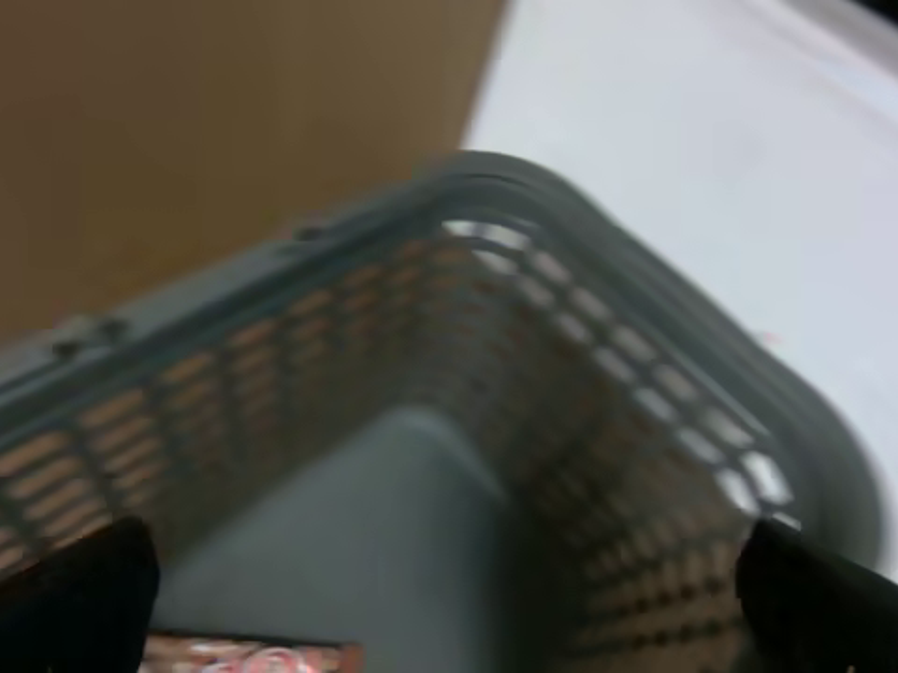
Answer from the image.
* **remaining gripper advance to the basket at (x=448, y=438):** 371mm.
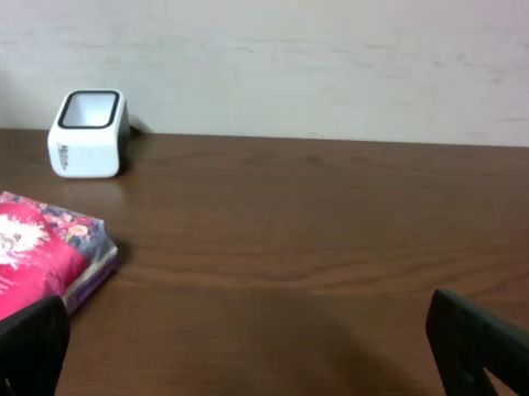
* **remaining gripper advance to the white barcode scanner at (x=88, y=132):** 370mm.
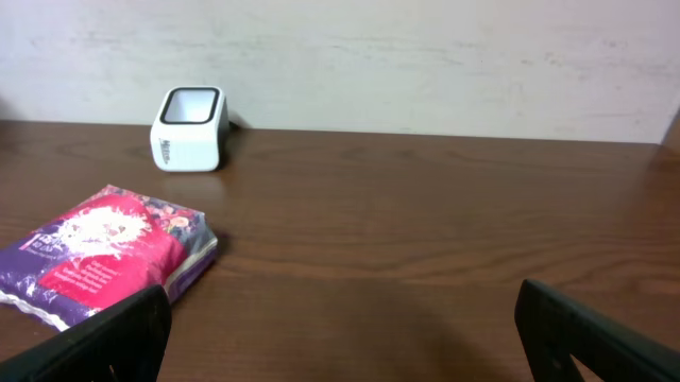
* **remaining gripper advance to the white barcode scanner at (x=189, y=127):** 370mm.
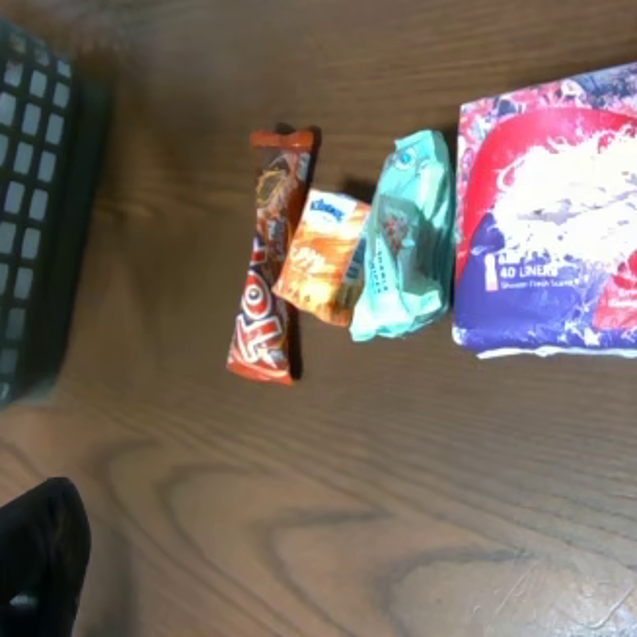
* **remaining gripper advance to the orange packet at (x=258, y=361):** 278mm.
